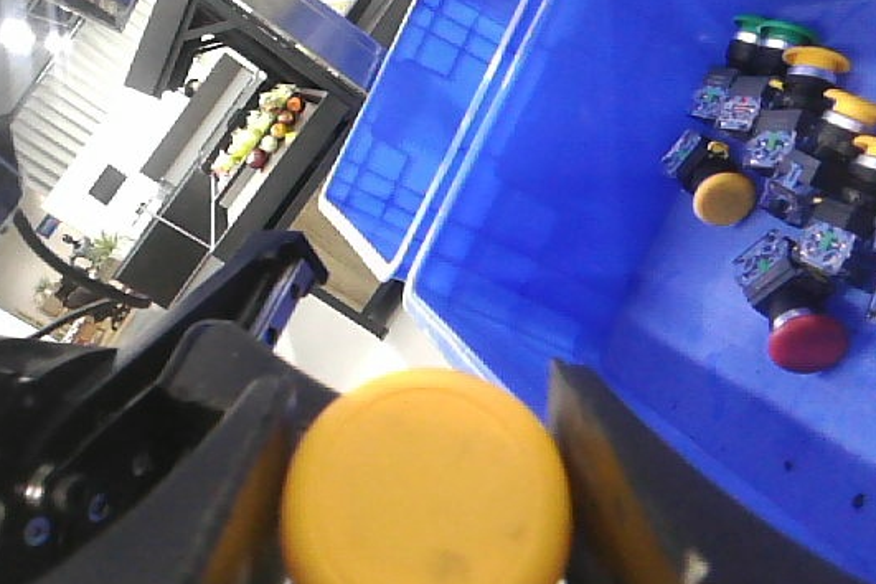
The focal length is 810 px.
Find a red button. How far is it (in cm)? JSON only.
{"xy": [810, 343], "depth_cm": 41.8}
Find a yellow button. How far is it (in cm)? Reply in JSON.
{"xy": [424, 508], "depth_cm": 9.5}
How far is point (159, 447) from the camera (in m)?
0.187
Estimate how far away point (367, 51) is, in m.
1.043
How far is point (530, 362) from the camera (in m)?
0.550
